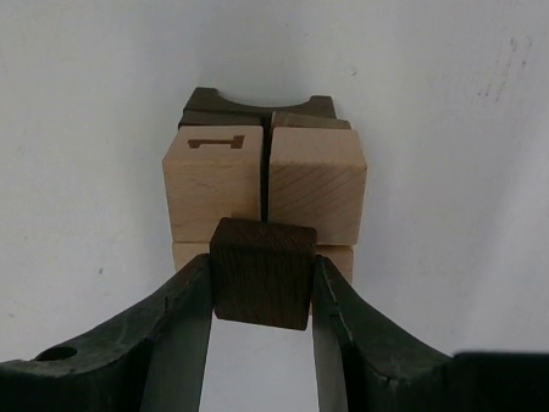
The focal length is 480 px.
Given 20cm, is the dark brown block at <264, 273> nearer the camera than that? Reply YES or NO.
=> YES
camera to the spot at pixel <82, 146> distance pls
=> 22.4cm
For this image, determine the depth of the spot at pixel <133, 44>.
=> 20.0cm
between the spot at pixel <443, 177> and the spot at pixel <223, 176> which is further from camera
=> the spot at pixel <443, 177>
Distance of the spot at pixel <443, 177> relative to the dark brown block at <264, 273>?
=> 12.6cm
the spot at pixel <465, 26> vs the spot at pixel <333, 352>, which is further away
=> the spot at pixel <465, 26>
